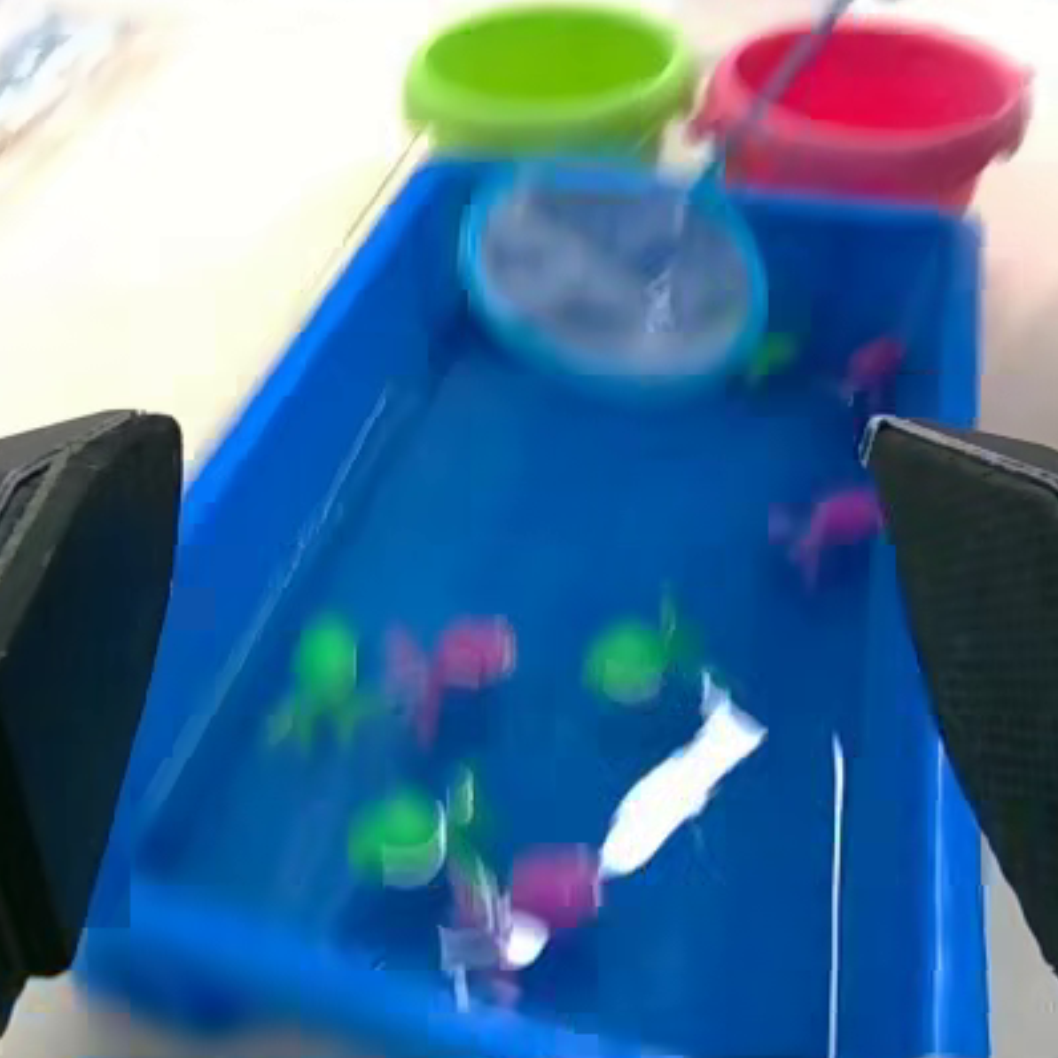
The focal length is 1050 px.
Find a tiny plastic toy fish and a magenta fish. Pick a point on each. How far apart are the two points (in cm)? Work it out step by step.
Tiny plastic toy fish: at (397, 841), depth ≈ 25.8 cm
Magenta fish: at (556, 881), depth ≈ 25.0 cm
Offset across the image ≈ 3.9 cm
Depth offset = 25.8 - 25.0 = 0.8 cm
Straight-line distance = √(offset across the image² + depth offset²) = √(3.9² + 0.8²) = 4.0 cm
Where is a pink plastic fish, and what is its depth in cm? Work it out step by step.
Position in the image: (474, 655)
Edge pixels: (392, 690), (510, 672)
Span in the image = √((510 - 392)² + (690 - 672)²) = 119 px
Physical span ≈ 3.4 cm
Depth = focal length · physical span / span in the image = 1050 · 3.4 / 119 = 30.0 cm
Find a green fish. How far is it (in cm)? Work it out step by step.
Position in the image: (634, 655)
Edge pixels: (617, 622), (658, 687)
Span in the image = √((658 - 617)² + (687 - 622)²) = 77 px
Physical span ≈ 2.3 cm
Depth = focal length · physical span / span in the image = 1050 · 2.3 / 77 = 31.4 cm
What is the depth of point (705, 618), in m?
0.308
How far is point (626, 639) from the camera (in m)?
0.301
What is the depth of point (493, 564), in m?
0.328
